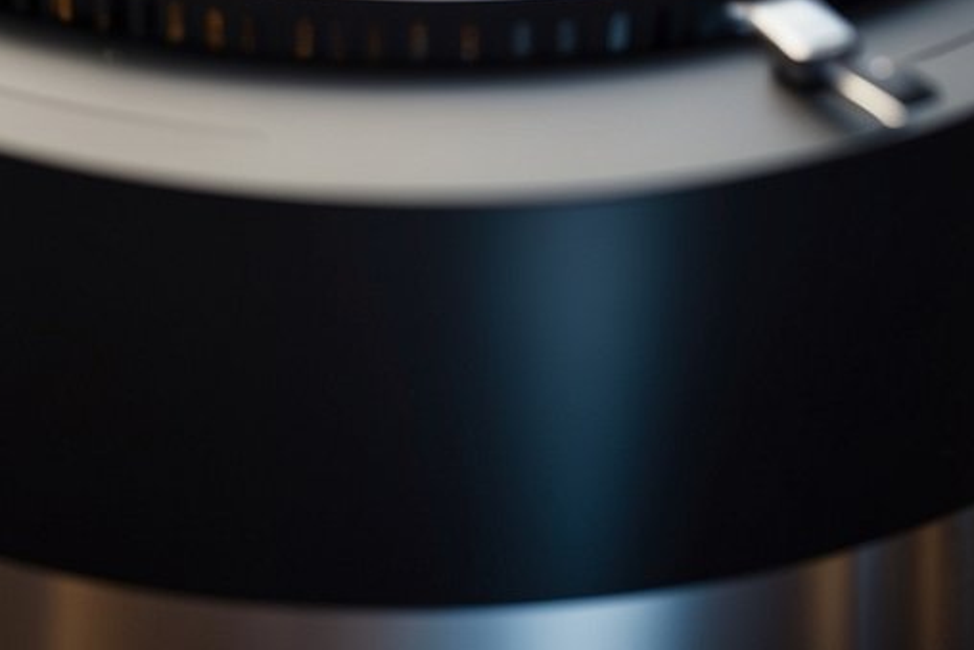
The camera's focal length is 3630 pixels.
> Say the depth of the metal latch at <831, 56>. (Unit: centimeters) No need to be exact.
I'd estimate 58 cm.
